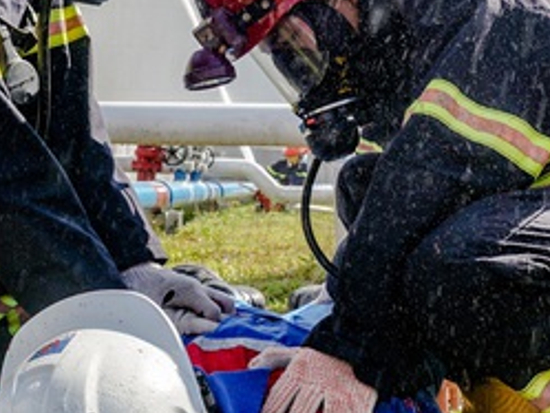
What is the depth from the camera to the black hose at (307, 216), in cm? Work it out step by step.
Edges: (313, 157), (327, 275)
Actual span across the line of sight ≈ 33.7 cm
Span in pixels = sqrt((327 - 313)^2 + (275 - 157)^2) = 119 px
Focal length ≈ 900 px
Distance from the camera = focal length * actual span / span in pixels = 900 * 33.7 / 119 = 254.9 cm
